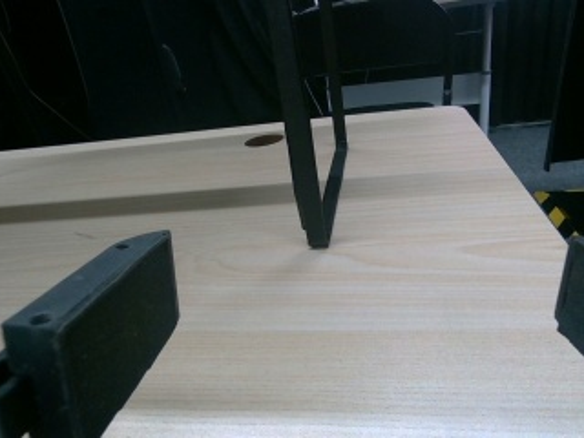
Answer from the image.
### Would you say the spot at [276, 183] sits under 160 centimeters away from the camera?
yes

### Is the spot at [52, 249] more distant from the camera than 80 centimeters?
no

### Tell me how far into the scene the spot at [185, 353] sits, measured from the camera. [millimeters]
329 millimeters, roughly.

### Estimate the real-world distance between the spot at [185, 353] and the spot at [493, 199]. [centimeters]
Straight line: 38.9 centimeters.

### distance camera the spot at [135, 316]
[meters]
Maybe 0.080 meters.

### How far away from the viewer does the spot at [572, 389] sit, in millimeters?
I'd estimate 236 millimeters.

